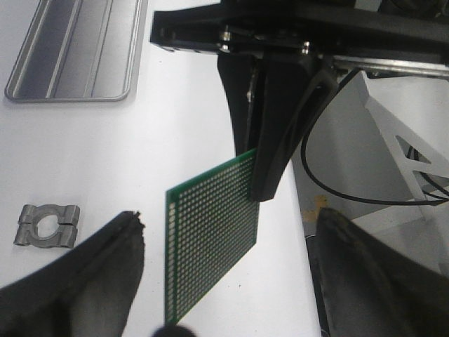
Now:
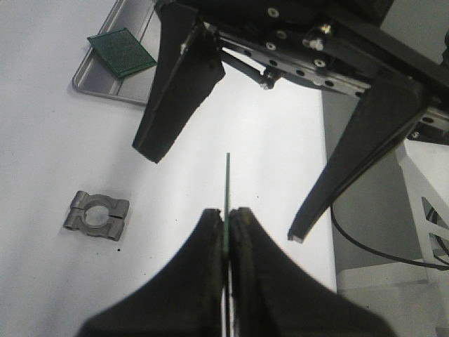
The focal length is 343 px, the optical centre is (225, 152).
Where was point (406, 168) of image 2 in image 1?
[373, 109]
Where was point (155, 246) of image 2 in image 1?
hidden
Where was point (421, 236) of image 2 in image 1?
[406, 175]
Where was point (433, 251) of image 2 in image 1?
[421, 188]
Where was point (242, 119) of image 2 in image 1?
[190, 95]
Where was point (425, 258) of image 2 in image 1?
[415, 196]
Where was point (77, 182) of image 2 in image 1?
[24, 195]
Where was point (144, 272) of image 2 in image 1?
hidden
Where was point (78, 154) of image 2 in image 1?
[22, 166]
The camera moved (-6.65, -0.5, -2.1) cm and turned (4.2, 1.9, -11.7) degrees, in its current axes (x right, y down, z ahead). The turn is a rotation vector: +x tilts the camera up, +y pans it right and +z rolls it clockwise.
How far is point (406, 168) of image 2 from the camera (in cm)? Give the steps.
Same point in image 1: (373, 109)
Lens distortion: small
Corrected for the turn = (373, 109) rotated by (-4.2, -1.9, 11.7) degrees = (362, 164)
Parallax in x = 362 − 406 = -44 px
Pixels from centre = 362 − 225 = 137 px
Depth = (focal length × move right − pixels from centre × move ahead) ÷ parallax = (343 × (-6.65) − 137 × (-2.1)) ÷ (-44) = (-2280.95 − (-287.7)) ÷ (-44) = -1993.25 ÷ (-44) = 45.3 cm
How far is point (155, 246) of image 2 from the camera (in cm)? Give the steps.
Same point in image 1: hidden, so can't triangulate
Depth by eye ≈ 33.7 cm
